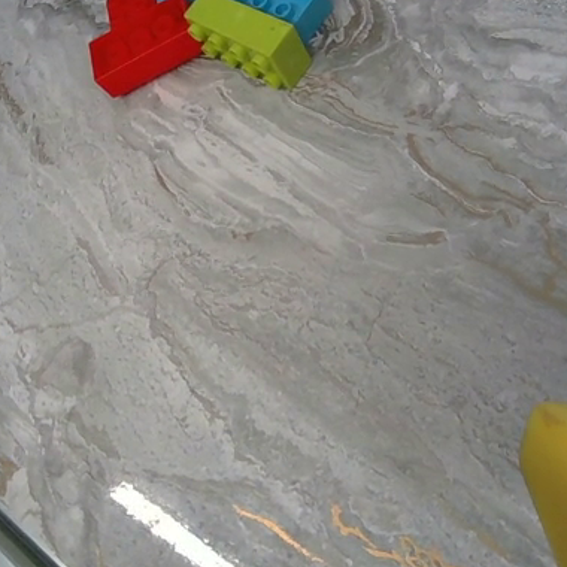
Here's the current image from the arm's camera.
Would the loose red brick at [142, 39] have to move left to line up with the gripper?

no

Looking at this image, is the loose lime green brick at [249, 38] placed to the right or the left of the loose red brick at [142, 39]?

right

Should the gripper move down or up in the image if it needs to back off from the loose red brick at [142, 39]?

down

